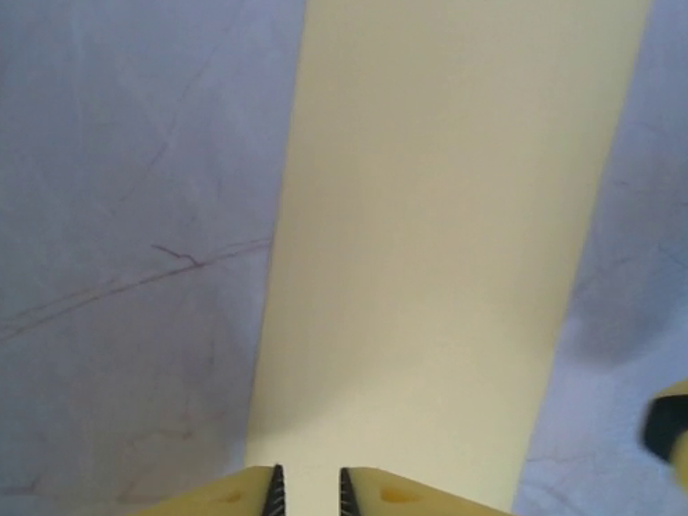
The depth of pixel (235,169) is 80 mm.
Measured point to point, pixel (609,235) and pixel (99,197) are 149 mm apart.
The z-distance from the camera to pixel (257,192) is 84 mm.
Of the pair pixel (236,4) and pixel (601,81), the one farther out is pixel (601,81).
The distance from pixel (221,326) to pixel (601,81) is 113 mm.
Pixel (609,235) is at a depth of 168 mm.
